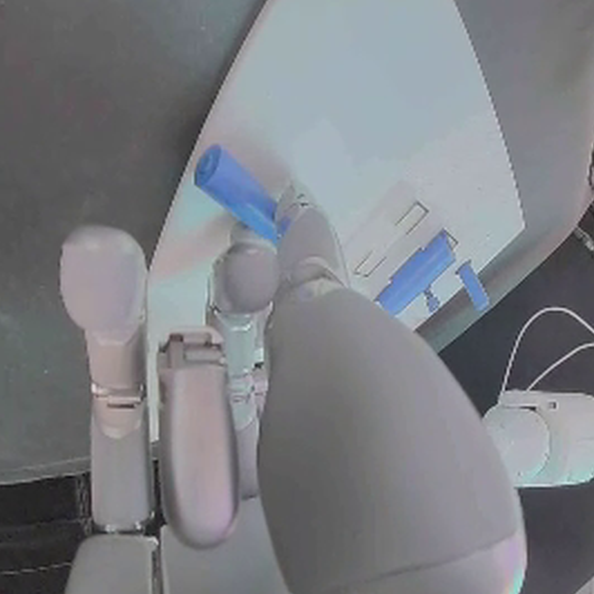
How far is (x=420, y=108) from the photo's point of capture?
0.13 m

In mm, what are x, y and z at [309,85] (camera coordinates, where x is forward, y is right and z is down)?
(102, 4, -63)

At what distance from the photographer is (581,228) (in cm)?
53.3

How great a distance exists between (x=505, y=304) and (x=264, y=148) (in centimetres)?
78.4

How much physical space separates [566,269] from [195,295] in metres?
0.83

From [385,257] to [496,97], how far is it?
11.0 cm

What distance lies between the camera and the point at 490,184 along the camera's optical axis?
0.20 meters

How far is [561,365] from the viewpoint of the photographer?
541mm

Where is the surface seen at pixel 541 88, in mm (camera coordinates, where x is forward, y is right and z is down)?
(146, 167, -119)

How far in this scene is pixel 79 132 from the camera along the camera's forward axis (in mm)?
80

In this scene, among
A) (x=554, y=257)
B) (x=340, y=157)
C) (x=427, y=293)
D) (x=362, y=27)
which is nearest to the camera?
(x=362, y=27)

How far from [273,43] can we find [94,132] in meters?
0.06

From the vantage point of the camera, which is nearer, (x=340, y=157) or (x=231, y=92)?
(x=231, y=92)

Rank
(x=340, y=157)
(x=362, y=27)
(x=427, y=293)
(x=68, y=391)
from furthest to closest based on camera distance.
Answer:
(x=427, y=293)
(x=68, y=391)
(x=340, y=157)
(x=362, y=27)

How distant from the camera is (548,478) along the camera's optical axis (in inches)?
11.69

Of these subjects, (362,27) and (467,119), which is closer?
(362,27)

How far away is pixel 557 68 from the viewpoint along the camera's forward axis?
13.6cm

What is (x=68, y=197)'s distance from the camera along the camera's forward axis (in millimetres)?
93

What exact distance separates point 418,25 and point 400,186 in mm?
78

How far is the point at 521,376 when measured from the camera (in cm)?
61.0

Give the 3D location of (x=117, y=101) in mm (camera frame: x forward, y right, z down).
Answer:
(80, -59, -51)

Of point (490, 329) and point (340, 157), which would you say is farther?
point (490, 329)

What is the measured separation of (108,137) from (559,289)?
861 mm
